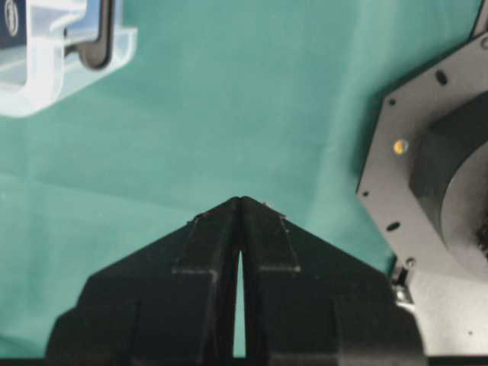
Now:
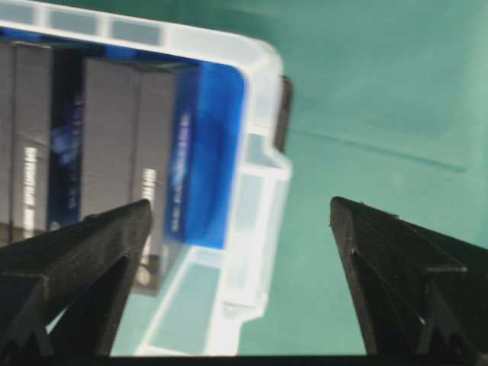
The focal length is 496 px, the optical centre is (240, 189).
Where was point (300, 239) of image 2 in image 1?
[184, 27]
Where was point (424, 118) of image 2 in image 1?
out of view
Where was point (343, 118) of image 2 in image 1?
out of view
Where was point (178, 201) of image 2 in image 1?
out of view
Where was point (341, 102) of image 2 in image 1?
out of view
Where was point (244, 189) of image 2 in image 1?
out of view
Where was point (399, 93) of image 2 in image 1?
out of view
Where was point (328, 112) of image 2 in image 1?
out of view
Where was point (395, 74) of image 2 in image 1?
out of view
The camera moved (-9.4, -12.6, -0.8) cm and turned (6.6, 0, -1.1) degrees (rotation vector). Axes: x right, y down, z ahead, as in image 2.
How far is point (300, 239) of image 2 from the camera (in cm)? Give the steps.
Match in image 1: (184, 27)
Lens distortion: small
Without the rotation = (184, 27) rotated by (-6.6, 0, 1.1) degrees = (188, 87)
Disparity in y = 87 - 239 = -152 px
Pixels from centre = 87 - 189 = -102 px
Depth = (focal length * move down - pixels from centre * move ahead) / disparity = (496 * (-12.6) - (-102) * (-0.8)) / (-152) = (-6249.6 - 81.6) / (-152) = -6331.2 / (-152) = 41.7 cm
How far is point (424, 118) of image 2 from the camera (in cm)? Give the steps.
Match in image 1: out of view, so can't triangulate
Depth by eye: about 37.9 cm
